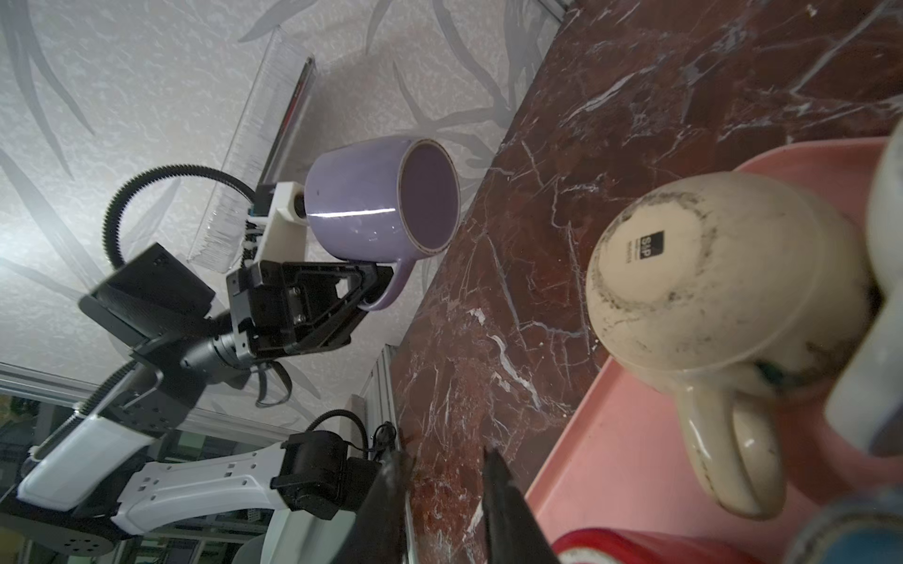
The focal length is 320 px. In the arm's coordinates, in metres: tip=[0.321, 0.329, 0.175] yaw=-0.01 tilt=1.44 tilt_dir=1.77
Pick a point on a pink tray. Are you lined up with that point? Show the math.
Pink tray: pixel (600, 484)
Spot straight below the gripper: (715, 540)
Error right in the image ≈ -0.052 m
Error up in the image ≈ 0.039 m
Image right, in the arm's axes = (cos(yaw), sin(yaw)) = (cos(-0.01), sin(-0.01)) = (1.000, -0.010)
Image up, in the arm's axes = (-sin(yaw), cos(yaw)) = (0.010, 1.000)
Move = error right × image right + error up × image up = -0.052 × (1.000, -0.010) + 0.039 × (0.010, 1.000) = (-0.052, 0.040) m
Target = tip + move = (0.321, 0.329) + (-0.052, 0.040) = (0.269, 0.369) m
Distance to move = √((-0.052)² + 0.040²) = 0.066 m
Lined up (within 0.02 m)? 0.066 ≥ 0.02, so no
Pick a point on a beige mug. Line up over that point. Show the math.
Beige mug: pixel (729, 283)
Spot straight below the gripper: (715, 540)
Error right in the image ≈ 0.079 m
Error up in the image ≈ 0.047 m
Image right, in the arm's axes = (cos(yaw), sin(yaw)) = (cos(-0.01), sin(-0.01)) = (1.000, -0.010)
Image up, in the arm's axes = (-sin(yaw), cos(yaw)) = (0.010, 1.000)
Move = error right × image right + error up × image up = 0.079 × (1.000, -0.010) + 0.047 × (0.010, 1.000) = (0.079, 0.046) m
Target = tip + move = (0.321, 0.329) + (0.079, 0.046) = (0.400, 0.375) m
Distance to move = √(0.079² + 0.046²) = 0.091 m
Already lined up (within 0.02 m)? 0.091 ≥ 0.02, so no
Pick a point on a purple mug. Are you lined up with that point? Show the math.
Purple mug: pixel (381, 186)
Spot straight below the gripper: (715, 540)
Error right in the image ≈ -0.005 m
Error up in the image ≈ 0.148 m
Image right, in the arm's axes = (cos(yaw), sin(yaw)) = (cos(-0.01), sin(-0.01)) = (1.000, -0.010)
Image up, in the arm's axes = (-sin(yaw), cos(yaw)) = (0.010, 1.000)
Move = error right × image right + error up × image up = -0.005 × (1.000, -0.010) + 0.148 × (0.010, 1.000) = (-0.004, 0.148) m
Target = tip + move = (0.321, 0.329) + (-0.004, 0.148) = (0.317, 0.477) m
Distance to move = √((-0.004)² + 0.148²) = 0.148 m
Lined up (within 0.02 m)? 0.148 ≥ 0.02, so no
